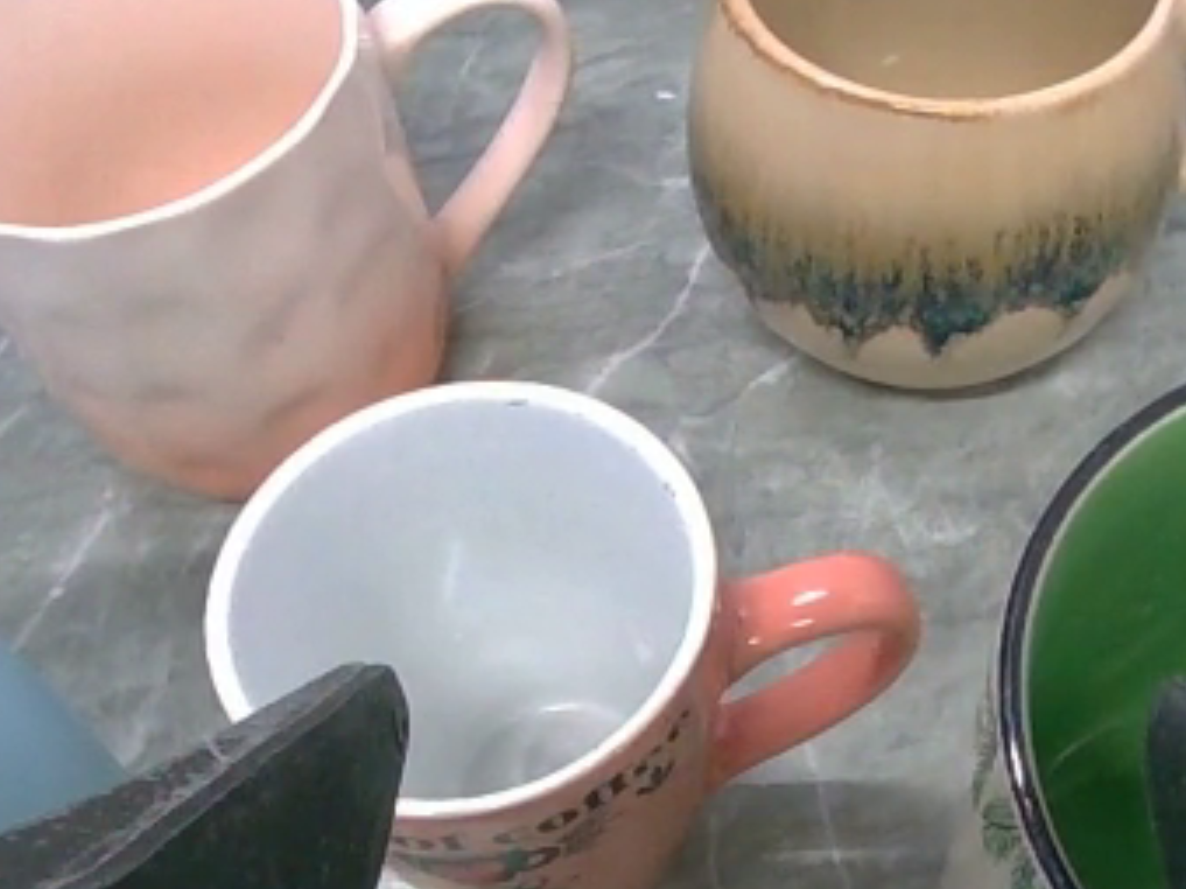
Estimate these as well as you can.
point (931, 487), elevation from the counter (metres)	0.000
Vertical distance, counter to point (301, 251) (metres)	0.067
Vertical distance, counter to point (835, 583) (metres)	0.070
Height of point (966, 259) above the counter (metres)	0.062
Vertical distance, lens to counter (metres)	0.248
